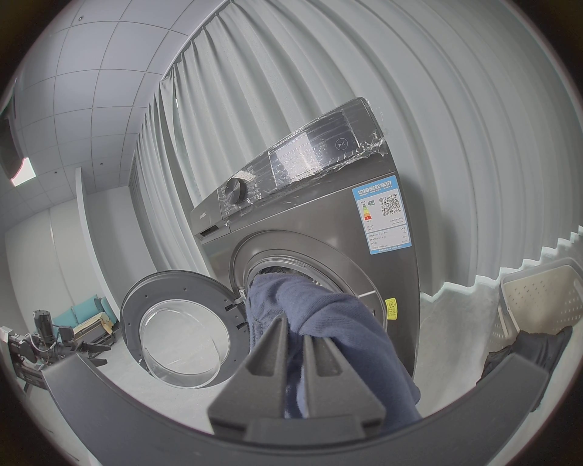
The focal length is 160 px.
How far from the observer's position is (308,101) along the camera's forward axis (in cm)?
69.1

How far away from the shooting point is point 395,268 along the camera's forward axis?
0.227m

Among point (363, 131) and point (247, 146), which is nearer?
point (363, 131)

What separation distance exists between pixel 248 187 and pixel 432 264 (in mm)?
895

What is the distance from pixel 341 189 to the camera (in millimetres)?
232

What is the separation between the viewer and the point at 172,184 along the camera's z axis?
1.238 metres

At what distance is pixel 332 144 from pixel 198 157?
1354 mm

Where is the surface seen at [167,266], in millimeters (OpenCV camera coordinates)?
(-2034, 564, 2138)

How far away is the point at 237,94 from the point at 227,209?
1.064 m

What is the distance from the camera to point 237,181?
12.33 inches

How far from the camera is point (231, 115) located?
895mm

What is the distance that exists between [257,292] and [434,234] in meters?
0.854

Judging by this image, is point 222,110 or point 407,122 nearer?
point 407,122

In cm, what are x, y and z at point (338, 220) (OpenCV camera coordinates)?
(7.5, -2.0, 25.0)

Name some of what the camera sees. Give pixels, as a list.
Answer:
- dark garment (535, 348)

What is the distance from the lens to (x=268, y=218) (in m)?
0.318

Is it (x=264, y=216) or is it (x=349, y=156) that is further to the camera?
(x=264, y=216)

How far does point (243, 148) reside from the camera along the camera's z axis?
95.0 centimetres
